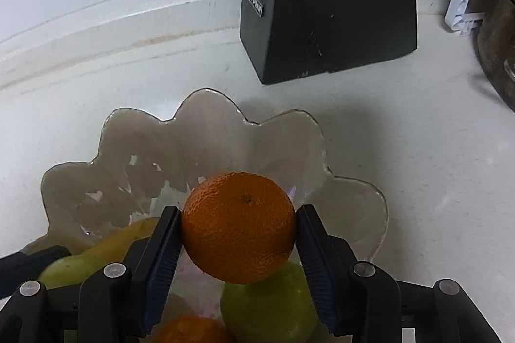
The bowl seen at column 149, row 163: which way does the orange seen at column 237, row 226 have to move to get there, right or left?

left

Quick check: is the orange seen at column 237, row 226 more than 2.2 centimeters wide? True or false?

True

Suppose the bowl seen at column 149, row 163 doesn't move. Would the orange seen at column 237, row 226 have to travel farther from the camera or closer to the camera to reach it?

farther

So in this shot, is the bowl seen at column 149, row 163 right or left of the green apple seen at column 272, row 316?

left

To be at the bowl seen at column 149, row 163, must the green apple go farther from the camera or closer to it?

farther

